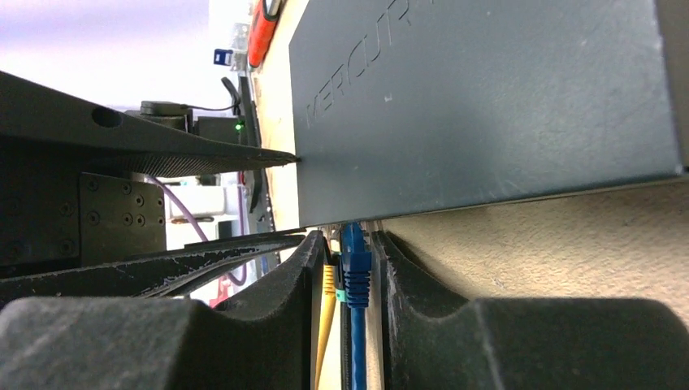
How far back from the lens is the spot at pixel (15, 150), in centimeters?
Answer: about 11.5 cm
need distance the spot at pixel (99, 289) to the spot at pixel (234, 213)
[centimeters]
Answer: about 77.9 cm
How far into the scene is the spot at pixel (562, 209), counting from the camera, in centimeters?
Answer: about 7.6 cm
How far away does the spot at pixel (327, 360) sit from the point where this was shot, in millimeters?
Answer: about 221 mm
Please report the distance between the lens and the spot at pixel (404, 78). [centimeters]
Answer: about 8.6 cm
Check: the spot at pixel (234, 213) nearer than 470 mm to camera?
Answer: nope
